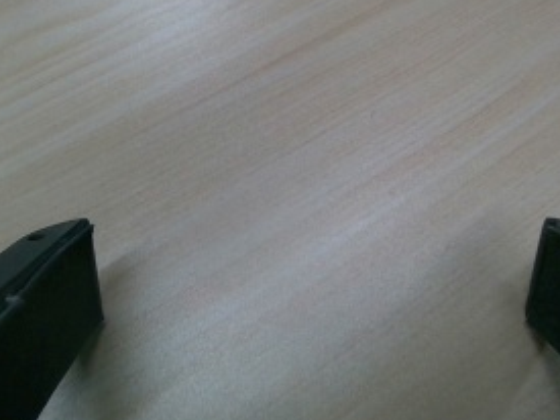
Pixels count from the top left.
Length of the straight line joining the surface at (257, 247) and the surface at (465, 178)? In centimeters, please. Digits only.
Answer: 5.8
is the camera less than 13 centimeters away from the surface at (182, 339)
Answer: Yes.
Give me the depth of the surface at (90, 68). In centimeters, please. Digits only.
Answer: 13.2
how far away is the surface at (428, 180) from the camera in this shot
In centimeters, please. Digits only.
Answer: 11.7
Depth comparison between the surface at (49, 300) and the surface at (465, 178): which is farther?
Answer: surface at (465, 178)
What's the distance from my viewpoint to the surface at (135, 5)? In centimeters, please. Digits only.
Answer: 14.4
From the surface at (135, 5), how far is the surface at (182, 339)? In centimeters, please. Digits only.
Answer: 11.0
